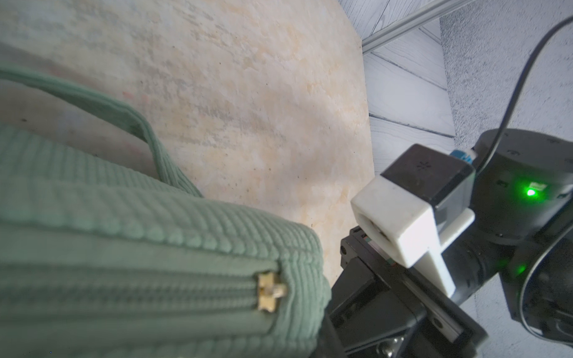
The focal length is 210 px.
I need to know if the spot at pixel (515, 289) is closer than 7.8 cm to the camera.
no
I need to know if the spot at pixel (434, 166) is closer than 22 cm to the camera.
yes
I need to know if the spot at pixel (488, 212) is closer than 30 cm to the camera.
yes
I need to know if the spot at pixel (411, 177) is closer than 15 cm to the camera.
yes
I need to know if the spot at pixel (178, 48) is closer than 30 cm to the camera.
yes
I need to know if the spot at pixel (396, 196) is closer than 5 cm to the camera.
no
